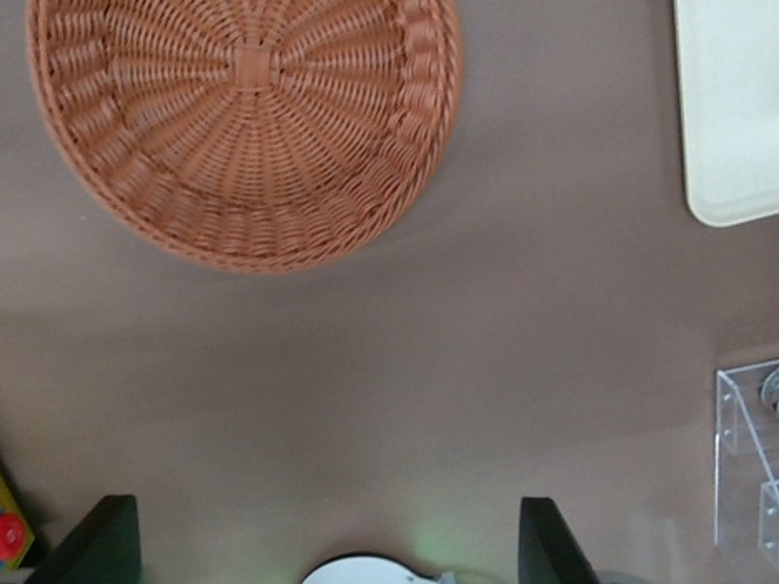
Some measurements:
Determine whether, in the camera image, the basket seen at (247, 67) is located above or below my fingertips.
Above
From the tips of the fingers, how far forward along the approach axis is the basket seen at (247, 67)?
Approximately 34.3 centimeters
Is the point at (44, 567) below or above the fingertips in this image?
Below
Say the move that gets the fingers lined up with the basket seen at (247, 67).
Left: 8.5 centimeters / up: 16.9 centimeters
